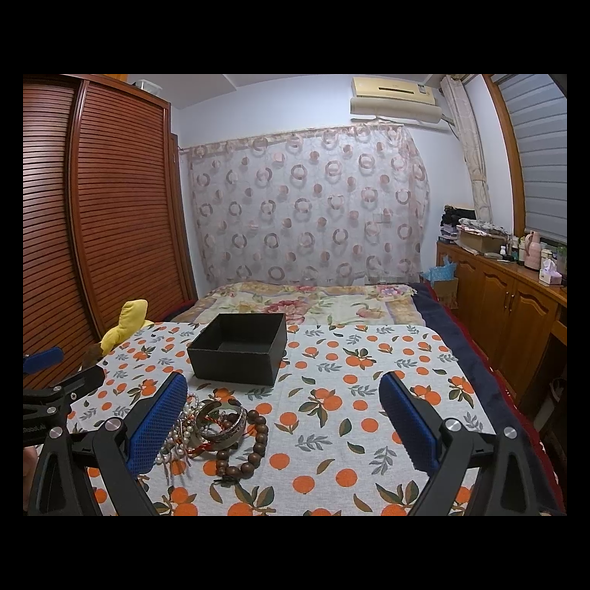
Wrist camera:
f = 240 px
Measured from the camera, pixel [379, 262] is 213 cm away.
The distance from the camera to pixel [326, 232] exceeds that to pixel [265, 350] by 173 cm.
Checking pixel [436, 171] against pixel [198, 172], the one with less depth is pixel [436, 171].
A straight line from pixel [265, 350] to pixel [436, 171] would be 235 cm long.
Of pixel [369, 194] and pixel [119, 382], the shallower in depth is pixel [119, 382].
